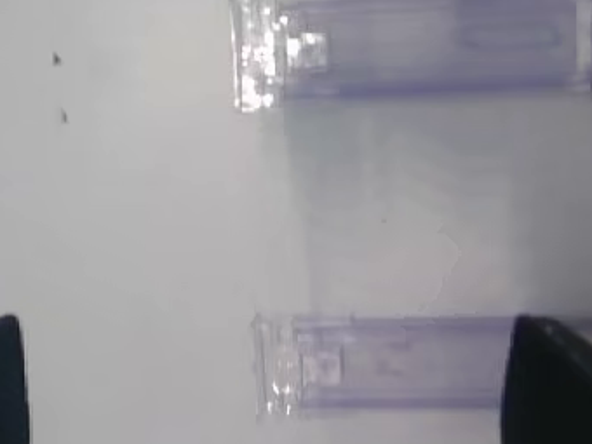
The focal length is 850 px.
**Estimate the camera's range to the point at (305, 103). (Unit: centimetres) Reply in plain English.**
Seen from the camera, the point at (305, 103) lies at a depth of 29 cm.

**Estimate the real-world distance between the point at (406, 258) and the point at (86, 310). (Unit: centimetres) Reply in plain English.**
Measured point to point, the point at (406, 258) and the point at (86, 310) are 12 cm apart.

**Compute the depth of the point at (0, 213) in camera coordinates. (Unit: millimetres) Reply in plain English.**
Along the camera's viewing axis, the point at (0, 213) is 307 mm out.

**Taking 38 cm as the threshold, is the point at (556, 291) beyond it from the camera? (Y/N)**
N

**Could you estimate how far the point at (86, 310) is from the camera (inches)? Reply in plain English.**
In camera coordinates, the point at (86, 310) has a depth of 12 in.

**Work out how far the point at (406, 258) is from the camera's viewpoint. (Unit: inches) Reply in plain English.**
The point at (406, 258) is at a depth of 12 in.

